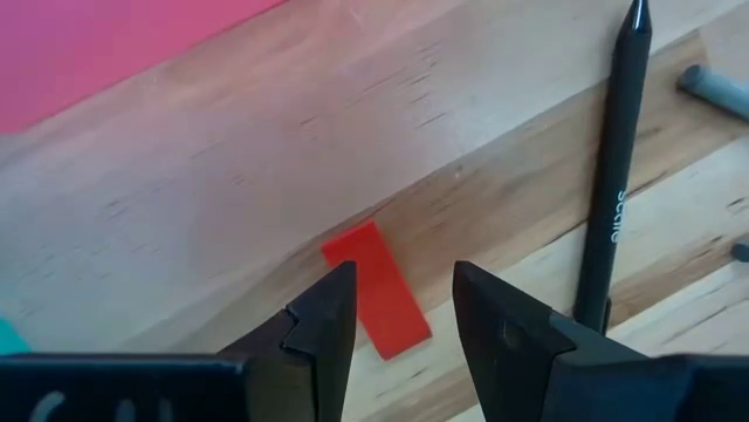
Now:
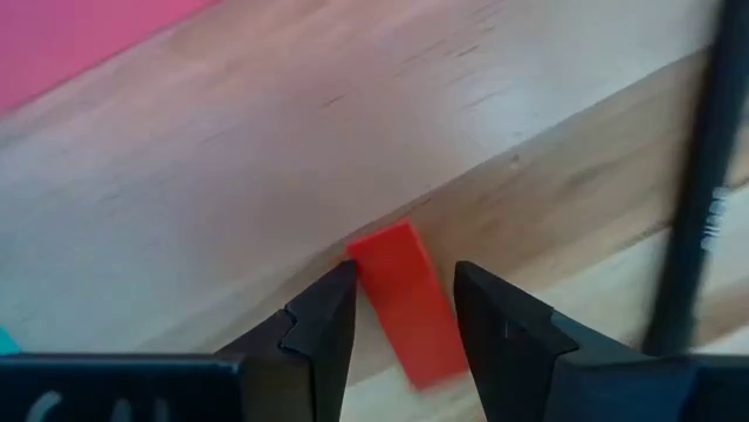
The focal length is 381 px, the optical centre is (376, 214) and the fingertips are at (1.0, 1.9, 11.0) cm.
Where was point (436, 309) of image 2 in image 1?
[400, 296]
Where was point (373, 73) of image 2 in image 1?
[341, 98]
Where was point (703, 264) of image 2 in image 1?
[613, 254]
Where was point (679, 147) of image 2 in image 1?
[589, 159]
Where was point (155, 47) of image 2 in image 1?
[151, 77]
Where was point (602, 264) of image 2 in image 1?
[533, 255]
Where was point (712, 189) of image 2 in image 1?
[615, 192]
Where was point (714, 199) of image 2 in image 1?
[619, 201]
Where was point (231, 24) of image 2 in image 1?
[218, 58]
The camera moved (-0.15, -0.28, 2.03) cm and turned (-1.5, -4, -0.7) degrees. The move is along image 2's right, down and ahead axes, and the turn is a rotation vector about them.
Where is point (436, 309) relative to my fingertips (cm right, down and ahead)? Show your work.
Match in image 1: (400, 296)
Lens distortion: small
With the camera's turn undone = (400, 296) rotated by (1.5, 4, 0.7) degrees = (426, 287)
Disparity in y = 287 - 309 = -22 px
Pixels from centre = 287 - 214 = 73 px
Depth = (focal length · move down - pixels from centre · move ahead) / disparity = (381 · (-0.28) - 73 · 2.03) / (-22) = (-106.68 - 148.19) / (-22) = -254.87 / (-22) = 11.6 cm
Right of the camera = (x - centre x) · depth / focal length = (436 - 376) · 11.6 / 381 = 1.8 cm
Down from the camera = (y - centre y) · depth / focal length = (309 - 214) · 11.6 / 381 = 2.9 cm
From the fingertips = (right, down, depth) - fingertips = (1.8, 2.9, 11.6) - (1.0, 1.9, 11.0) = (0.8, 1.0, 0.6) cm
Between the fingers? maybe
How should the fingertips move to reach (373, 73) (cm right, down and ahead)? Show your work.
Match in image 1: (341, 98)
Lens distortion: small
With the camera's turn undone = (341, 98) rotated by (1.5, 4, 0.7) degrees = (369, 87)
Disparity in y = 87 - 73 = 14 px
Pixels from centre = 87 - 214 = -127 px
Depth = (focal length · move down - pixels from centre · move ahead) / disparity = (381 · (-0.28) - (-127) · 2.03) / 14 = (-106.68 - (-257.81)) / 14 = 151.13 / 14 = 10.8 cm
Right of the camera = (x - centre x) · depth / focal length = (373 - 376) · 10.8 / 381 = -0.1 cm
Down from the camera = (y - centre y) · depth / focal length = (73 - 214) · 10.8 / 381 = -4.0 cm
From the fingertips = (right, down, depth) - fingertips = (-0.1, -4.0, 10.8) - (1.0, 1.9, 11.0) = (-1.1, -5.9, -0.2) cm
Between the fingers? no
